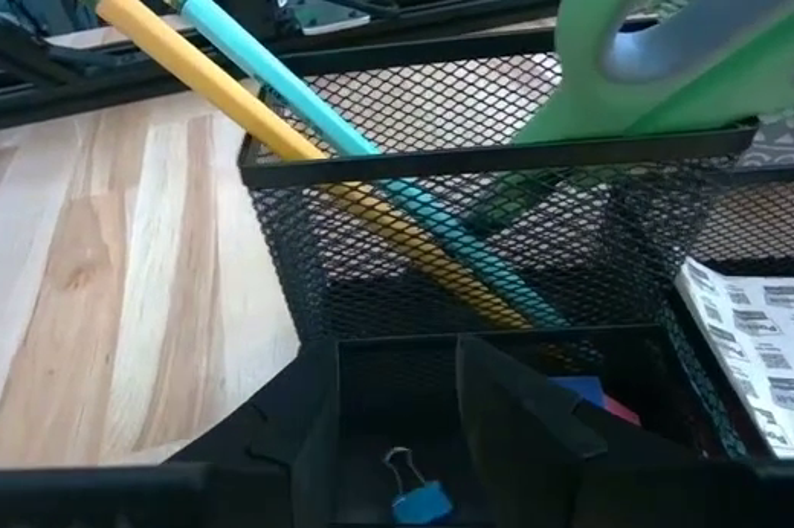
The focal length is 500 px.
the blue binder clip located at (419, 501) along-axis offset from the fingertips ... 1.3 centimetres
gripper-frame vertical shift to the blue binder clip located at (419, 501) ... Down: 5.5 centimetres
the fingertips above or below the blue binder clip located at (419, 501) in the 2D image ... Above
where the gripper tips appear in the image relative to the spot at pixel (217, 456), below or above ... Above
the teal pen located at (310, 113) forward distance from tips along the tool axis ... 2.3 centimetres
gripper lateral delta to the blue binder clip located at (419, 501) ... Right: 0.6 centimetres
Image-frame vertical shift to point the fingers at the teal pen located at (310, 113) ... Up
